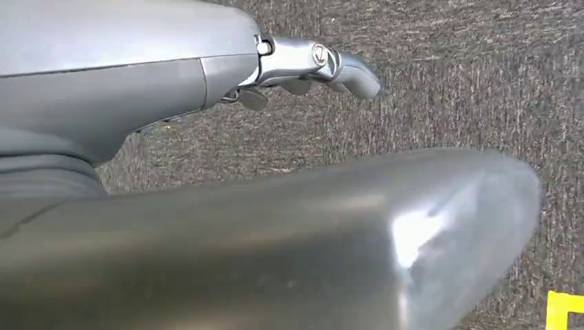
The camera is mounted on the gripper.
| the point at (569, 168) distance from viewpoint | 61.6 centimetres |
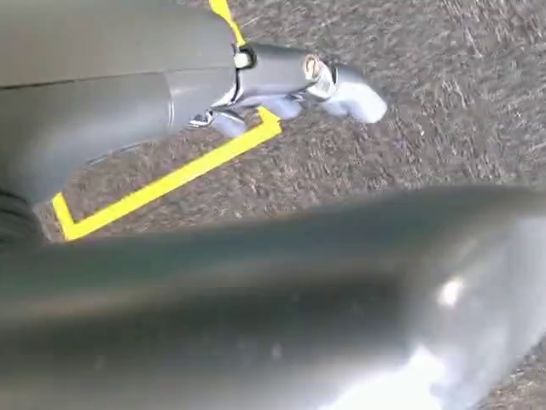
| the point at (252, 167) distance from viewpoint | 81.9 centimetres |
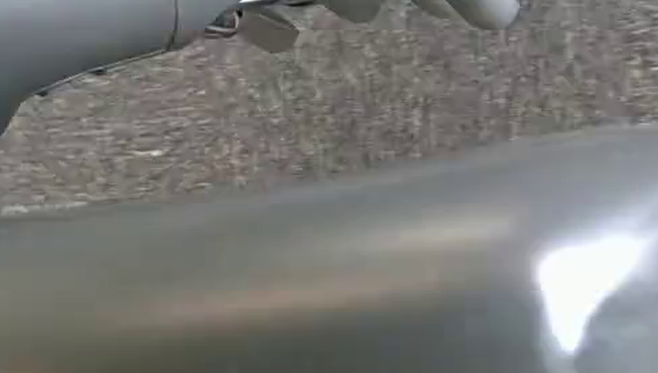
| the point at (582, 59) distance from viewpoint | 60.7 centimetres |
